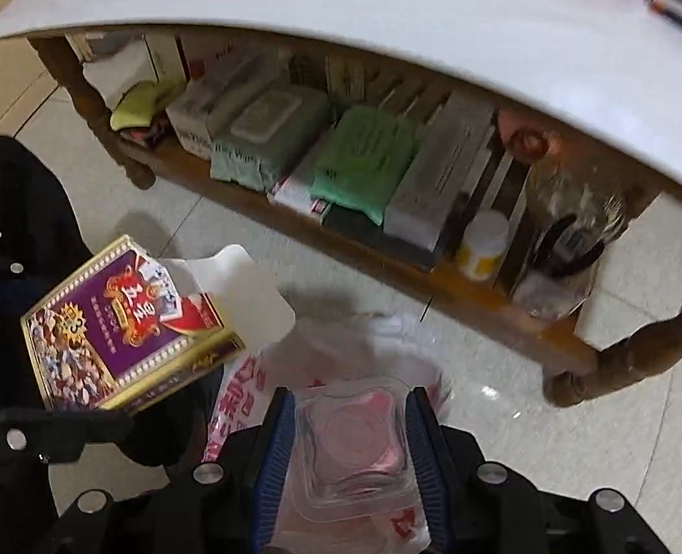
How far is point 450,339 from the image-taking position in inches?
24.03

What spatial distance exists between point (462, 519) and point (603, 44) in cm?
20.3

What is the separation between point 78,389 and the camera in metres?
0.123

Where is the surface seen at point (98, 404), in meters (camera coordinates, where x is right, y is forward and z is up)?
(-0.091, 0.122, -0.046)

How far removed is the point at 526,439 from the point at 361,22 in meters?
0.594

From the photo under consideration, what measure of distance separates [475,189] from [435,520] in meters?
0.492

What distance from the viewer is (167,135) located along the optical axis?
609mm

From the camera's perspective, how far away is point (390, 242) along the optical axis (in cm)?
47.3

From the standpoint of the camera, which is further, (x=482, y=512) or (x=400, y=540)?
(x=400, y=540)

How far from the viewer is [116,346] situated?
130 millimetres

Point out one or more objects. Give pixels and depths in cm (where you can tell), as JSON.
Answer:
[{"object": "white plastic bag", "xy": [352, 353], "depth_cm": 40.9}, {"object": "small white jar", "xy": [481, 253], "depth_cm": 40.6}, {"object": "clear plastic container", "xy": [352, 450]}, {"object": "wooden shelf", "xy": [417, 275], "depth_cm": 47.4}]

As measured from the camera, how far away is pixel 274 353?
43.7 centimetres

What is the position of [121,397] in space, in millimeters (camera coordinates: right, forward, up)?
(-80, 124, -43)

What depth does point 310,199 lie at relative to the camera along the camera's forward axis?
50.6 cm

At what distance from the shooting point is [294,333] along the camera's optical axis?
0.414 m

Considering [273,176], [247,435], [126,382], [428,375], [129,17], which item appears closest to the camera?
[247,435]

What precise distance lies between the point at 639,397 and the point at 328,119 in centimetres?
69.5

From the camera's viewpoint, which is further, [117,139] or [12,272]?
[117,139]
